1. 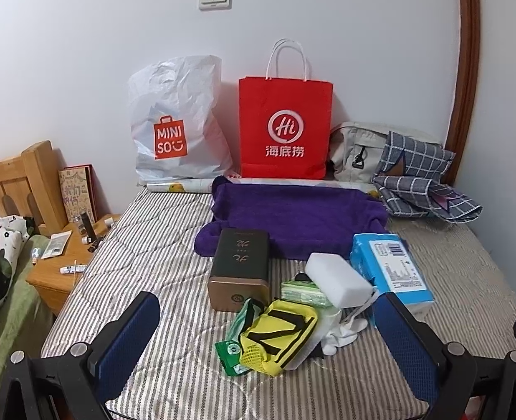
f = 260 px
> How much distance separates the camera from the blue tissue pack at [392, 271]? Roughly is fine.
13 inches
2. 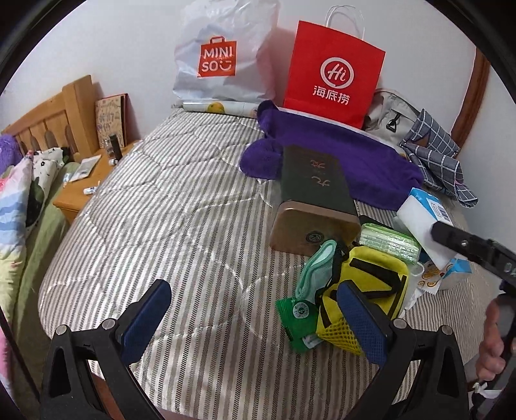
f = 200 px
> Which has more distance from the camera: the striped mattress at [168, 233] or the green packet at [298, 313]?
the striped mattress
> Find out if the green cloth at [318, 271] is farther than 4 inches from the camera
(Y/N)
Y
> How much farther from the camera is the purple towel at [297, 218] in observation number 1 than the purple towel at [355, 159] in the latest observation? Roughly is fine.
7 inches
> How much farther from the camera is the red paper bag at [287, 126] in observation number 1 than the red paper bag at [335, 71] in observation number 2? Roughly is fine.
10 inches
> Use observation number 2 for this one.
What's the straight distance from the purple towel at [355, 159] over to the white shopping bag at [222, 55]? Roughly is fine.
14 inches
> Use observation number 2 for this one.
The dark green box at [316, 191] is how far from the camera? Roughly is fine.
7 inches
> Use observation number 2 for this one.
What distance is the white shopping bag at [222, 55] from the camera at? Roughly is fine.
12 inches
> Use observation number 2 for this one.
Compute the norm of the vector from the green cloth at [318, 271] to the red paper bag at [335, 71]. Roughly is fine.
18 inches
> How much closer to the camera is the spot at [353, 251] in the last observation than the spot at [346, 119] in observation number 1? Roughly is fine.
21 inches
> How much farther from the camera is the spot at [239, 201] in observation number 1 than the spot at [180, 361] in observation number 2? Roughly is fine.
18 inches
